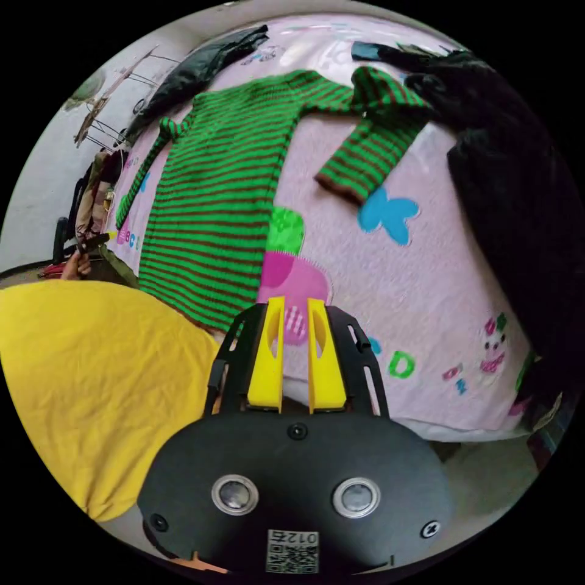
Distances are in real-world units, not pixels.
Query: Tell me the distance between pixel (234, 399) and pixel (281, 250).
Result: Roughly 0.208m
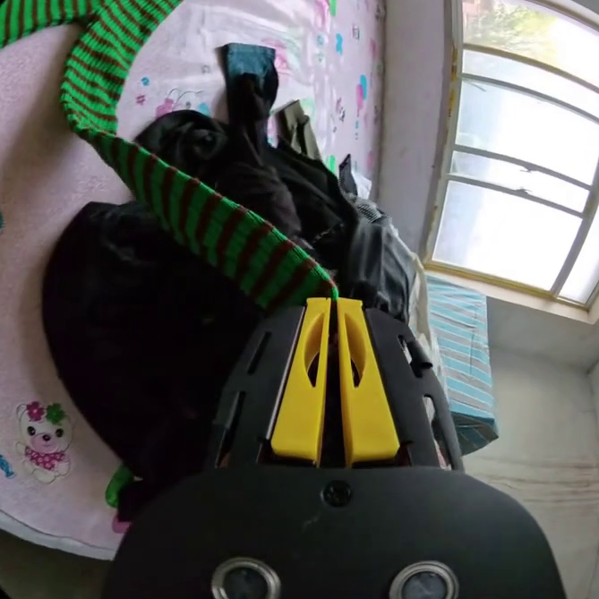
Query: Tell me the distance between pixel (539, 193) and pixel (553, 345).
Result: Roughly 1.678m
